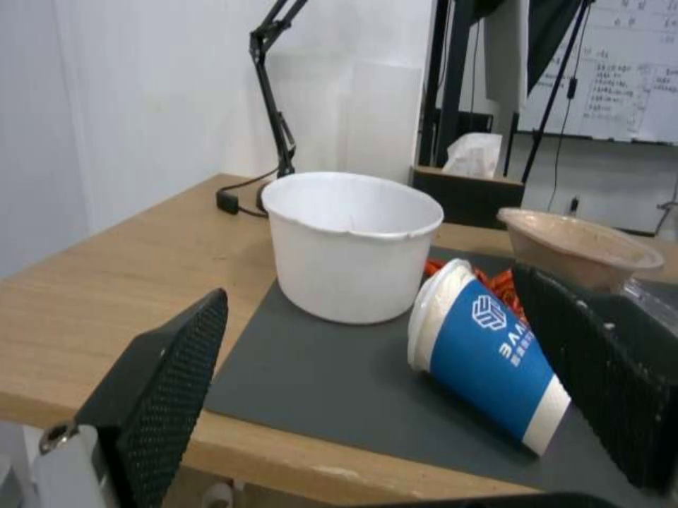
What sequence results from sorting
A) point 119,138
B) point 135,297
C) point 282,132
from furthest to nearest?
point 119,138, point 282,132, point 135,297

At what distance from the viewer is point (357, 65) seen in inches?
28.55

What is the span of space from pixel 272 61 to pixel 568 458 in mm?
784

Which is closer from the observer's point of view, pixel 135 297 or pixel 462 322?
pixel 462 322

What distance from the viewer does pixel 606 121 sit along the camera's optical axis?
2.317 metres

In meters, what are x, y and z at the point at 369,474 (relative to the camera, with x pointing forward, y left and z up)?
(0.244, -0.022, -0.116)

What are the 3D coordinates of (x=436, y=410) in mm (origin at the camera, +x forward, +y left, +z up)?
(297, -85, -99)

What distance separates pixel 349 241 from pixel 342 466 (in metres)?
0.157

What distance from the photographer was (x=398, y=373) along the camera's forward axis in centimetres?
33.1

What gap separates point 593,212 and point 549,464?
306.2cm

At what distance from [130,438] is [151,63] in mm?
973

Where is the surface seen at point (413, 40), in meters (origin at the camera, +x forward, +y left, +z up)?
(0.739, -0.163, 0.352)

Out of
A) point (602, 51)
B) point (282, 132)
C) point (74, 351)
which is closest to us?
point (74, 351)

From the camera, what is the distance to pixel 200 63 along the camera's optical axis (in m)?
0.832

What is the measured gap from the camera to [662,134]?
2281mm

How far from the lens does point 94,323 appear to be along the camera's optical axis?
0.368 m

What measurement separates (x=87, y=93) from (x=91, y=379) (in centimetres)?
84.7

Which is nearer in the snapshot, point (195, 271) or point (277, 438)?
point (277, 438)

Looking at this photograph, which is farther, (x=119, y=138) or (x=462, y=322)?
(x=119, y=138)

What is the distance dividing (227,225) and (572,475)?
1.795 feet

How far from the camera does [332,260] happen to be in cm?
35.5

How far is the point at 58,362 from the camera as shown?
319mm

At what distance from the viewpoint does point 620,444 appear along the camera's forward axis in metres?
0.077
